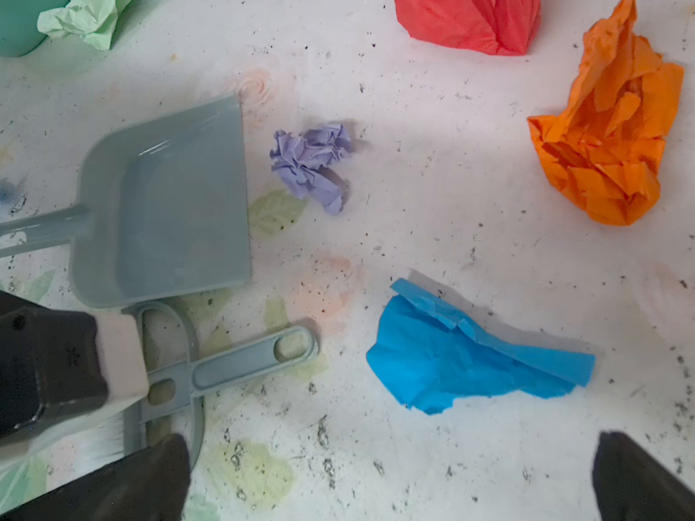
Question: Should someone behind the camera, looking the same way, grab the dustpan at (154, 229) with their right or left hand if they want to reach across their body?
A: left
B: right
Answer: B

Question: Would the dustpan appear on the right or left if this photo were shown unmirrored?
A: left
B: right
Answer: A

